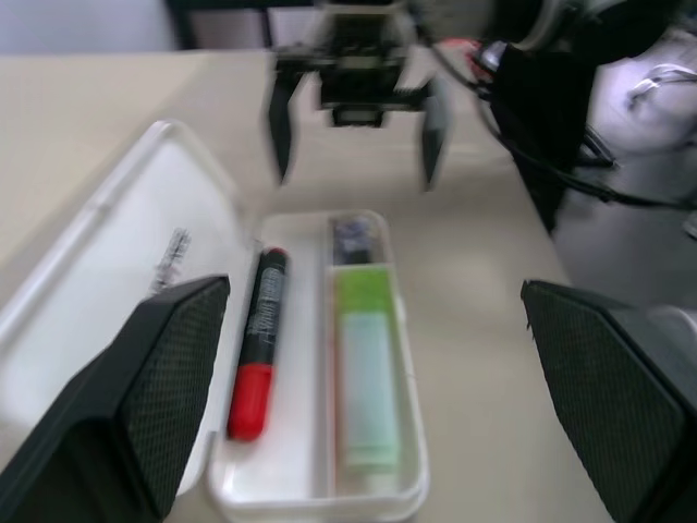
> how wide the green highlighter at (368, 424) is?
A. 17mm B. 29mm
B.
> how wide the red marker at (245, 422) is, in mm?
17mm
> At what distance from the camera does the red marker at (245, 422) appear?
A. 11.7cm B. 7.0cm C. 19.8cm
C.
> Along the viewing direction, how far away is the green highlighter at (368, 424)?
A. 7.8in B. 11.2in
A.
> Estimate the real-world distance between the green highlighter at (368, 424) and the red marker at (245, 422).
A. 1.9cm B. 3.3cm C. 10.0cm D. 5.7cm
D.
